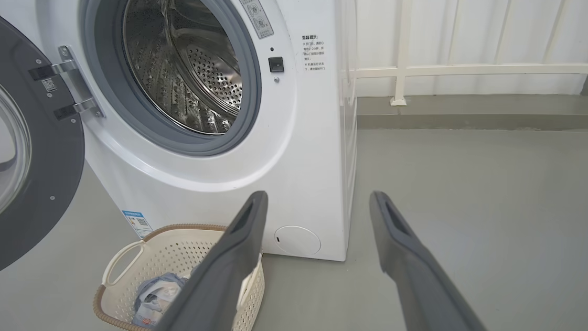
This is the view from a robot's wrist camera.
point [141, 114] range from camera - 517 mm.
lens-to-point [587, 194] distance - 629 mm.
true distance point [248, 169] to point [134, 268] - 309 mm.
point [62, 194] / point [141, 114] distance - 197 mm.
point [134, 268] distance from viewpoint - 538 mm.
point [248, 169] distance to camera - 499 mm.
